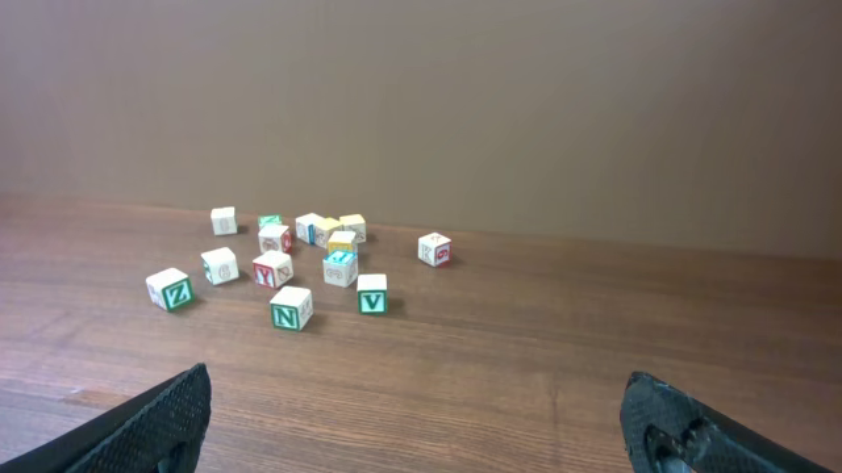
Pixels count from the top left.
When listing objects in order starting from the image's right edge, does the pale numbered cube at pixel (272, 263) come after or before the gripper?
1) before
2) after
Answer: 2
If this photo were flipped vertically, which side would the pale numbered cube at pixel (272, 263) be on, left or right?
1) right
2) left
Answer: 2
